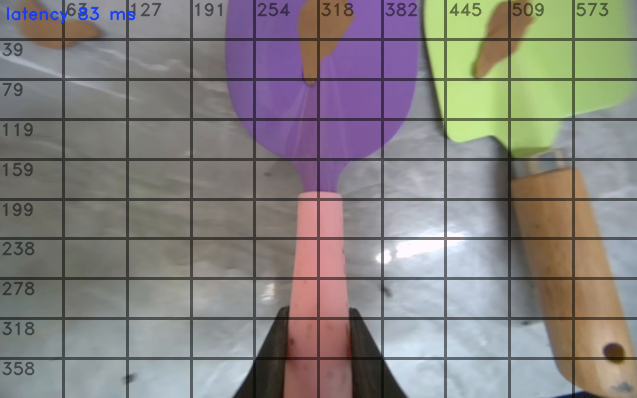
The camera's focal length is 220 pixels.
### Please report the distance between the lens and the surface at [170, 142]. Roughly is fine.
4 inches

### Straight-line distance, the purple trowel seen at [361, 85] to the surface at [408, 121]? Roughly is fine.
1 inch

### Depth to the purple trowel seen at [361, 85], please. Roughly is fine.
4 inches

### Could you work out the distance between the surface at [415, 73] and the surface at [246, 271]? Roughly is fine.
5 inches

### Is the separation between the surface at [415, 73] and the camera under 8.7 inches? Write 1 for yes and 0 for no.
1

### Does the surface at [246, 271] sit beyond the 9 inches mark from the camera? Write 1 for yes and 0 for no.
0

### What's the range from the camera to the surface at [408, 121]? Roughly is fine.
4 inches

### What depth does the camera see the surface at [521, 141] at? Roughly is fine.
4 inches

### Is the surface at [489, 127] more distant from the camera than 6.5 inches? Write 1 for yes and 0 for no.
0

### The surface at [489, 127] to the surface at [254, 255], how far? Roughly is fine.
5 inches

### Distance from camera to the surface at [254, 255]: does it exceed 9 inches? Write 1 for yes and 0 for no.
0

